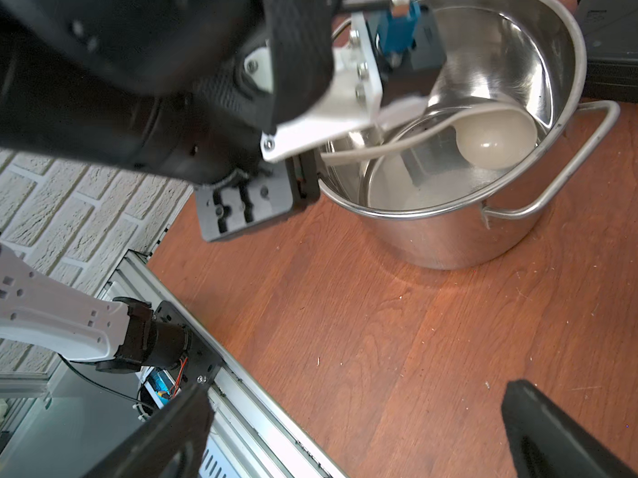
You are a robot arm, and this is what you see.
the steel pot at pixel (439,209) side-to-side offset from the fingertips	5.9 cm right
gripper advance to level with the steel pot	15.5 cm
